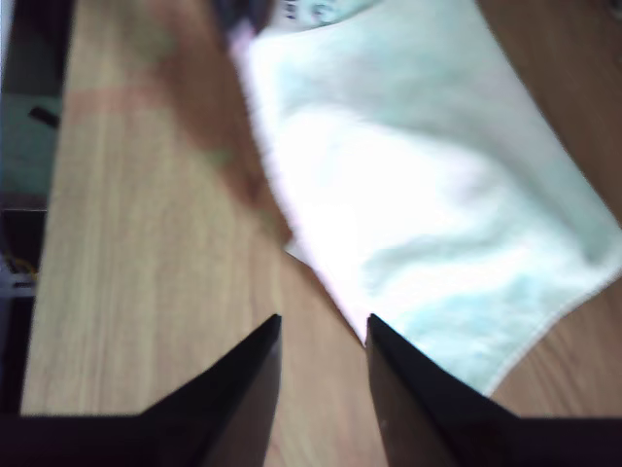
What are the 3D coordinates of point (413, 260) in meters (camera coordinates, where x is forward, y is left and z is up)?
(0.242, -0.053, -0.013)

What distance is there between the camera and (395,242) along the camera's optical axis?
0.241 m

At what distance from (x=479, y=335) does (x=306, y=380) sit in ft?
0.347

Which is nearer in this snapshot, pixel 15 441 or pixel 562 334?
pixel 15 441

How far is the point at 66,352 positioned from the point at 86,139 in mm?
105

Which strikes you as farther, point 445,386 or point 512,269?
point 512,269

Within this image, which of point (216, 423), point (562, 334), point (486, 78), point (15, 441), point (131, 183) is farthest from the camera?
point (486, 78)

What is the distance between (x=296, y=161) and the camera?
240 mm

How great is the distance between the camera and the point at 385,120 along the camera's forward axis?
0.846 ft

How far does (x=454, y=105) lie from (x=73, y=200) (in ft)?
0.791

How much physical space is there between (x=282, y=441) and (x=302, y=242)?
96mm

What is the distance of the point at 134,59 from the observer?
0.818 ft

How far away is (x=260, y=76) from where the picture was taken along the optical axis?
9.84 inches

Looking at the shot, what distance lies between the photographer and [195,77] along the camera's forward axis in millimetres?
258

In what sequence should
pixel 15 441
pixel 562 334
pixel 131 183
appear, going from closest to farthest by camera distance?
pixel 15 441 → pixel 131 183 → pixel 562 334

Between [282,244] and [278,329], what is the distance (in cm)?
11.9

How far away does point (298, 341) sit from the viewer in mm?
217

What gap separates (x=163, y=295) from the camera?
0.675ft

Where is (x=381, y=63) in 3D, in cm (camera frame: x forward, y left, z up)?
(29.6, -4.3, 11.5)

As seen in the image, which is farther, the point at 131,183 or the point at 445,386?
the point at 131,183

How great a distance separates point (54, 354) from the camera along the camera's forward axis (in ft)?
0.602

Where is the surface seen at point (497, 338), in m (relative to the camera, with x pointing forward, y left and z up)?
(0.253, -0.103, -0.059)

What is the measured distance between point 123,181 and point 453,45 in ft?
0.852
